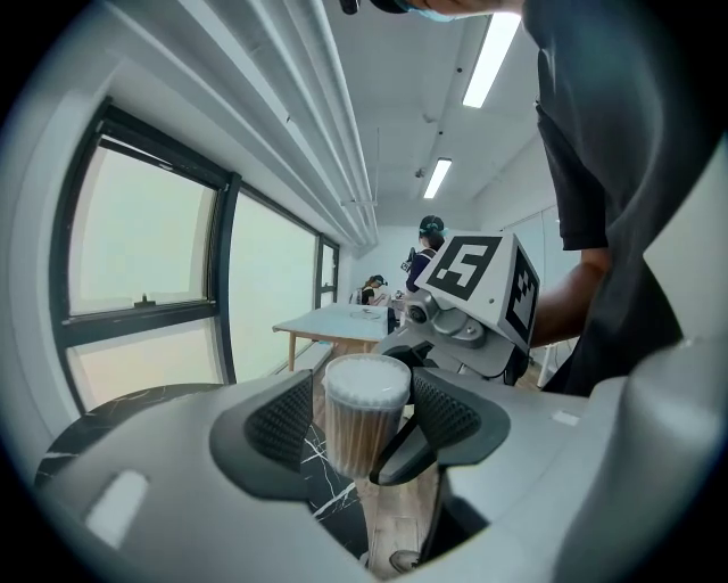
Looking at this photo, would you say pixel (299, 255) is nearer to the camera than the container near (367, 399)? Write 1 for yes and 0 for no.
0
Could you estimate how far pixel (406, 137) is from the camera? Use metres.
Somewhere near 2.036 metres.
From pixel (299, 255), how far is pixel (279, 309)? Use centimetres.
Around 73.0 centimetres, point to point.
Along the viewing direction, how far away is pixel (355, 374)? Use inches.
Close to 4.4 inches.
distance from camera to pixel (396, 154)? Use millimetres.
Its depth is about 2451 millimetres.
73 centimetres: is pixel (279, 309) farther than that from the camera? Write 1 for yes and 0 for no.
1
